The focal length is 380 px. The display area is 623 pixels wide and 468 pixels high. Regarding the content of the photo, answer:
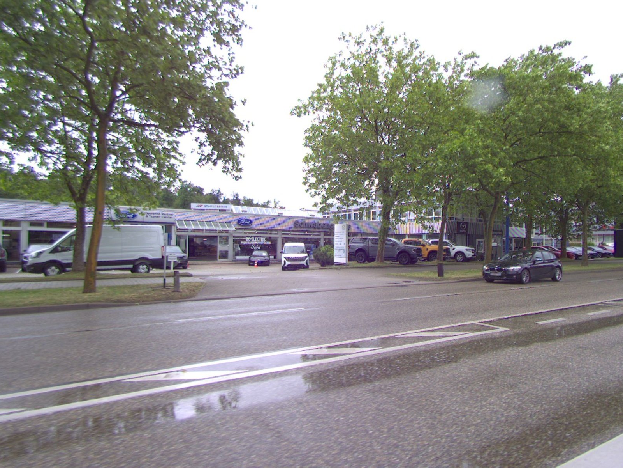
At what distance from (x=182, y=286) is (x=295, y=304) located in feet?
14.4

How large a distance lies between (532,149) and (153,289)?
21.5 metres

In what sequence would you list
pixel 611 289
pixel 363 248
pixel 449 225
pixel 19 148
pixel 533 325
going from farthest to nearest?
1. pixel 449 225
2. pixel 363 248
3. pixel 19 148
4. pixel 611 289
5. pixel 533 325

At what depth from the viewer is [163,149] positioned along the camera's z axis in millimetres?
15873

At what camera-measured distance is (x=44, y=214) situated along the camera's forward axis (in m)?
27.1

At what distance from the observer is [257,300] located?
34.3ft

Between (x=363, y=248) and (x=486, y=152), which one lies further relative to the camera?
(x=363, y=248)

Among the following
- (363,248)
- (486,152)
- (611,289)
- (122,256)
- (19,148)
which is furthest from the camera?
(363,248)

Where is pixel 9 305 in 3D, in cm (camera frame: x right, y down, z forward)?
(-698, 158, 883)

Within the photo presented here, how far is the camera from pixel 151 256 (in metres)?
19.5

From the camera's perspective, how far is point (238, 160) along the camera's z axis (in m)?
12.6

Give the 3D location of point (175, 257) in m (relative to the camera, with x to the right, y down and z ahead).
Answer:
(-6.31, 1.04, 17.72)

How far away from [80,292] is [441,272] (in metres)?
15.1

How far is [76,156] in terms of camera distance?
1615 cm

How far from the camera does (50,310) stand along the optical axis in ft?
29.9

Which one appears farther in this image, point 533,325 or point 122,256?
point 122,256

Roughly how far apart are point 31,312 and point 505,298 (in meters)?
11.7

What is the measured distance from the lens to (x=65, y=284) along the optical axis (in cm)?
1245

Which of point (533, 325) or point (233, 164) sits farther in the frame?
point (233, 164)

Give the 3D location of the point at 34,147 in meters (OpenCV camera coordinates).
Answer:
(-10.54, -3.17, 14.60)

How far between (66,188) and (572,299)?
1996 cm

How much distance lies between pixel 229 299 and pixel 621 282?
1512 centimetres

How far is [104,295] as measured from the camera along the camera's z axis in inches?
408
